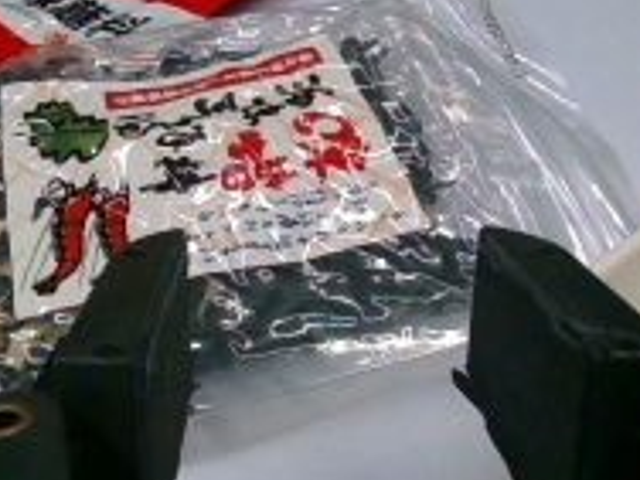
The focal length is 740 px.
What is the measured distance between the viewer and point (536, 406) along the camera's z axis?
0.085 meters

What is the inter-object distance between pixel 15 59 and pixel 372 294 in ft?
0.552

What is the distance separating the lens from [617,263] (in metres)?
0.160

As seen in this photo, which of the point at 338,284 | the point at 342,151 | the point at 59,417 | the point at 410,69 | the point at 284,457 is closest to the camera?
the point at 59,417

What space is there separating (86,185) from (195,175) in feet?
0.108

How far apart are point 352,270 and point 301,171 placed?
0.126ft

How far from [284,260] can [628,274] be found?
8.9 centimetres

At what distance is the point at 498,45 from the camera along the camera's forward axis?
29.6cm

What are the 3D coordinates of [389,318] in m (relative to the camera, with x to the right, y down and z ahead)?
(0.019, 0.021, 0.205)

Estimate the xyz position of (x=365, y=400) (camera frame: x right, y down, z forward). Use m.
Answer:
(0.012, 0.042, 0.197)

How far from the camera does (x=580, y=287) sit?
0.087 meters

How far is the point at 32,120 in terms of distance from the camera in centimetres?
23.8

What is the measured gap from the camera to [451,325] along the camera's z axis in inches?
8.15

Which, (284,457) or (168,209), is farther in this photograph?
(168,209)

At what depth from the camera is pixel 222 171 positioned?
228mm

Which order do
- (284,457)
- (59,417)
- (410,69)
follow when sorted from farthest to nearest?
(410,69) → (284,457) → (59,417)

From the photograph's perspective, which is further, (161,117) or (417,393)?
(161,117)

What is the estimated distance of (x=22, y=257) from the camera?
204mm

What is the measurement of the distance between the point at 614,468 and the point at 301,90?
198 millimetres

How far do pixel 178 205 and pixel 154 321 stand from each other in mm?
142

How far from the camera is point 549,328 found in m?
0.081

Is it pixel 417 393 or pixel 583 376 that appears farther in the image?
pixel 417 393

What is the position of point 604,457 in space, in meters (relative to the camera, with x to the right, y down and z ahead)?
(0.028, 0.022, 0.076)
